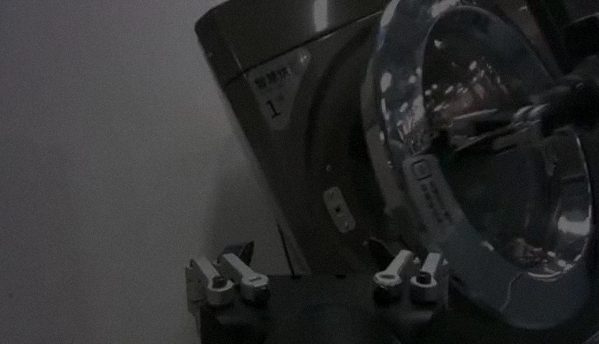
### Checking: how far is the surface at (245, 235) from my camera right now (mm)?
1201

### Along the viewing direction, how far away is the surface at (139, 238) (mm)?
1169

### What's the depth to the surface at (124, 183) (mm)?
1181

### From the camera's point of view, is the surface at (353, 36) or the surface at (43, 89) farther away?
surface at (43, 89)

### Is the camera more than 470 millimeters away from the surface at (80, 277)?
Yes.

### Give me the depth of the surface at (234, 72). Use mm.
550

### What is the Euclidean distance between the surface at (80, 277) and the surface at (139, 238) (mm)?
253

